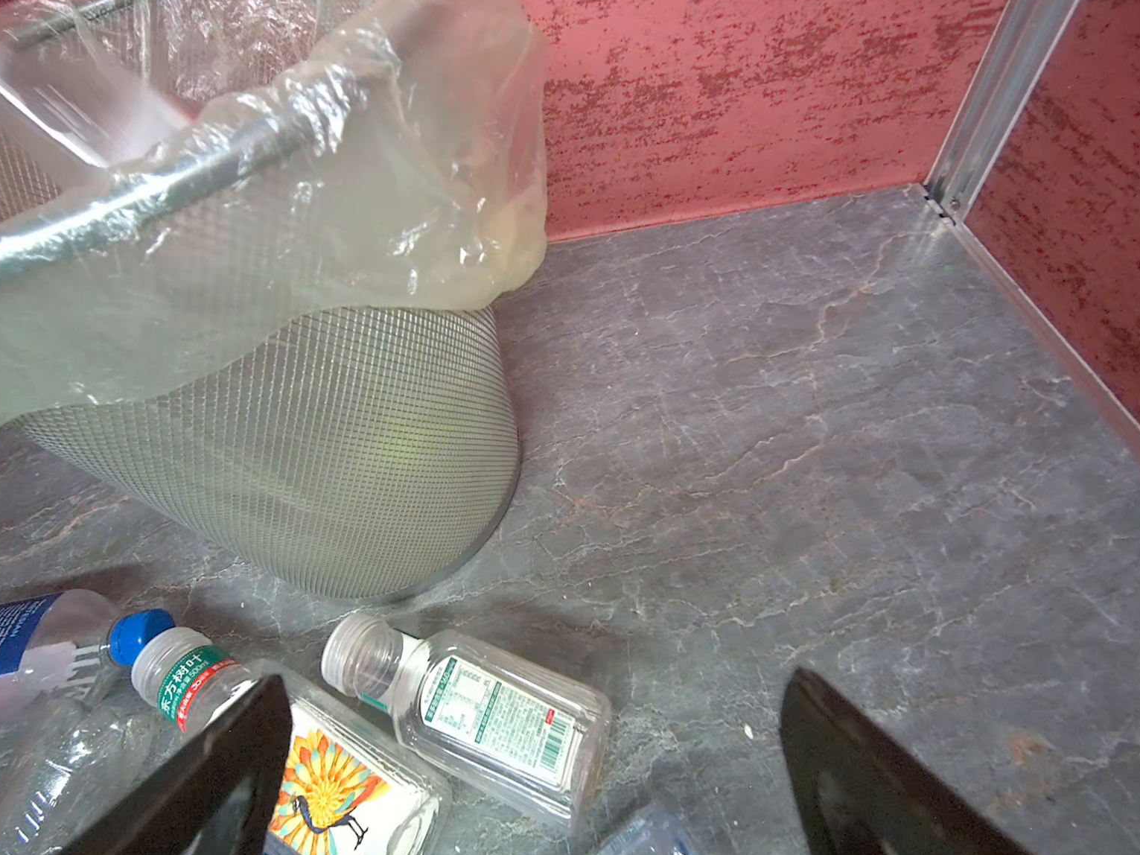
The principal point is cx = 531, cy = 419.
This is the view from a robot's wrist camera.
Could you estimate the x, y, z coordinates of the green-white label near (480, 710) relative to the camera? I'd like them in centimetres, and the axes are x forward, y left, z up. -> [24.6, 2.4, -13.5]
